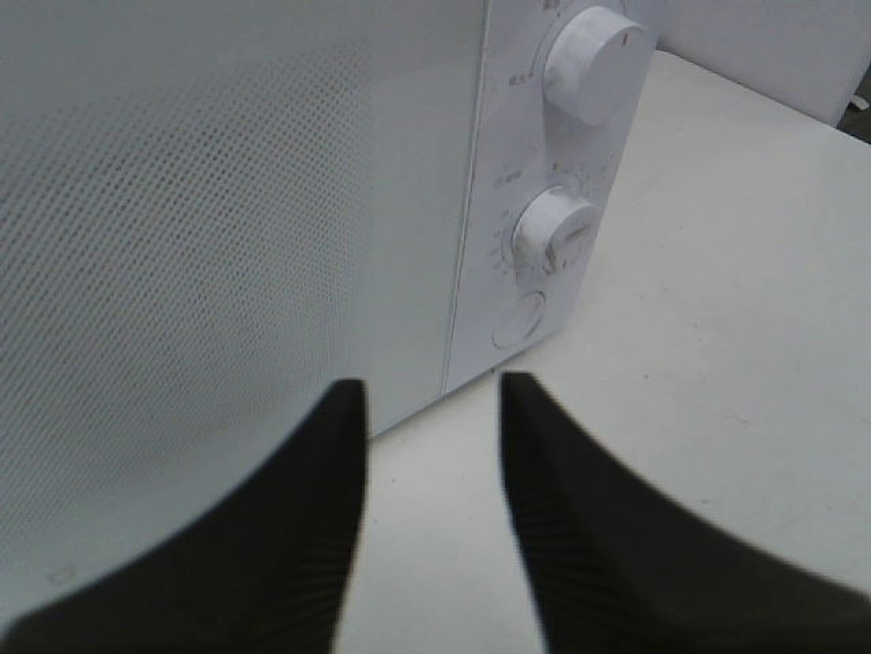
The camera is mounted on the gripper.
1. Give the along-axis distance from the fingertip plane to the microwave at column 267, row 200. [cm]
Roughly 9.6 cm.
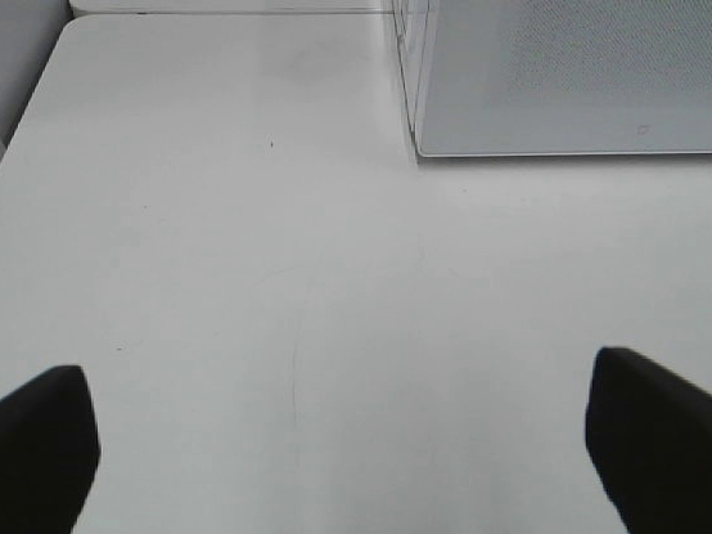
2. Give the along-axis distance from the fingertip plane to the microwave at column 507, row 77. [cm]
Roughly 38.8 cm.
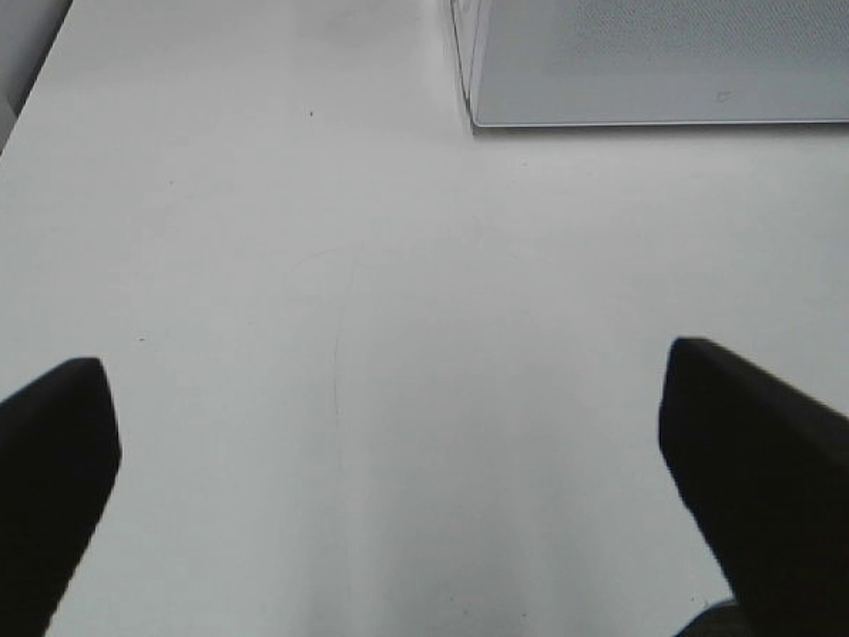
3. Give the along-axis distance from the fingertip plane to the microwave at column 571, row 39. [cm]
Roughly 38.8 cm.
